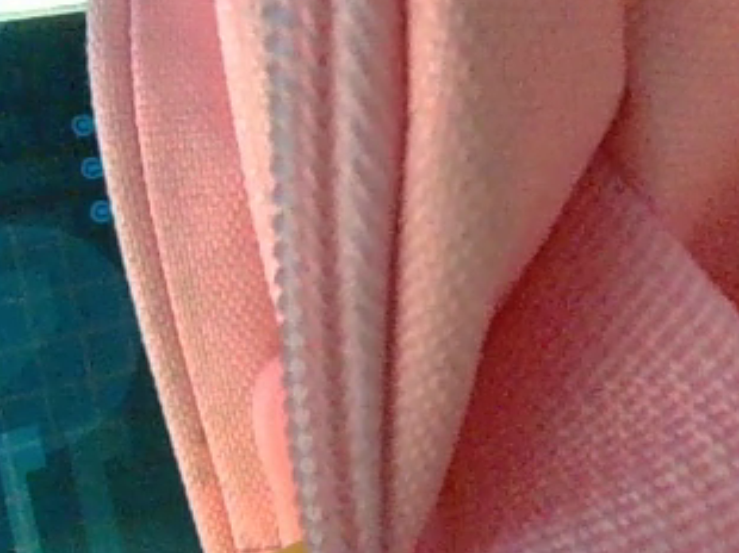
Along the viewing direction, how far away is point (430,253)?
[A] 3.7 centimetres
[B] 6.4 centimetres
[B] 6.4 centimetres
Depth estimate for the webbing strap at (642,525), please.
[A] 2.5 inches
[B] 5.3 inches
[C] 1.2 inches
[A] 2.5 inches
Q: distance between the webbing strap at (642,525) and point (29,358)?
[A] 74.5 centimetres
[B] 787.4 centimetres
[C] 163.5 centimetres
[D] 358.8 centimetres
[A] 74.5 centimetres
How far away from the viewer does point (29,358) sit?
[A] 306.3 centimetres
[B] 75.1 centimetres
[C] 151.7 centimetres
[B] 75.1 centimetres
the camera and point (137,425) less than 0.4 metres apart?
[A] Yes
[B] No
[B] No
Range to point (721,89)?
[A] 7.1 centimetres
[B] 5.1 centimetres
[A] 7.1 centimetres
